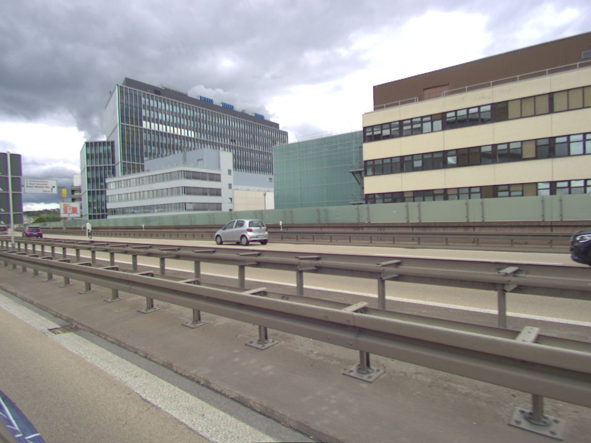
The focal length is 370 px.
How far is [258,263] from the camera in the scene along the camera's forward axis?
21.0 ft

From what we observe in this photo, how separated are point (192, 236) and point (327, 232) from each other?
1471 cm

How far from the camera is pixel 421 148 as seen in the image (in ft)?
141

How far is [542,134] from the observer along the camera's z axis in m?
36.2

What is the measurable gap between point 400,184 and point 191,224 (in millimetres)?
25340

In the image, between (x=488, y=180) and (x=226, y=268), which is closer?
(x=226, y=268)

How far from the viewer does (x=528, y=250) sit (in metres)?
14.1

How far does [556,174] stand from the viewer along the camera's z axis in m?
35.6

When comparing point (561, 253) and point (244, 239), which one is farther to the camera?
point (244, 239)

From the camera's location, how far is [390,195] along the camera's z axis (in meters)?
45.6

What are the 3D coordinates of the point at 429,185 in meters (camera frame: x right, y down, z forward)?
(15.49, -4.00, 42.70)

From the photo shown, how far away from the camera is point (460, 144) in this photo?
1598 inches

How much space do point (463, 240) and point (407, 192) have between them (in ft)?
91.0

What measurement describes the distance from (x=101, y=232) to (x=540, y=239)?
45861 millimetres

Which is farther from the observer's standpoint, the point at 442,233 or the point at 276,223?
the point at 276,223

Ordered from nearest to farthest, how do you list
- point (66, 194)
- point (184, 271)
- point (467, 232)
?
point (184, 271), point (467, 232), point (66, 194)

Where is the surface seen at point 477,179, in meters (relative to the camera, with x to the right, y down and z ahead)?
(19.54, -4.34, 39.71)

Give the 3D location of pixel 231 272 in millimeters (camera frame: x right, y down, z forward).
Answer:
(-1577, 1215, 9067)

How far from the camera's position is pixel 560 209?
49.0 feet

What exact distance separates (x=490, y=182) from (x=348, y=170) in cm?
2260

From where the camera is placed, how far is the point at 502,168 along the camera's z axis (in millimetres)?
38262

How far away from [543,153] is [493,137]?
27.8 feet

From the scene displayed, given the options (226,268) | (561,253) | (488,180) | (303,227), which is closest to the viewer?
(226,268)
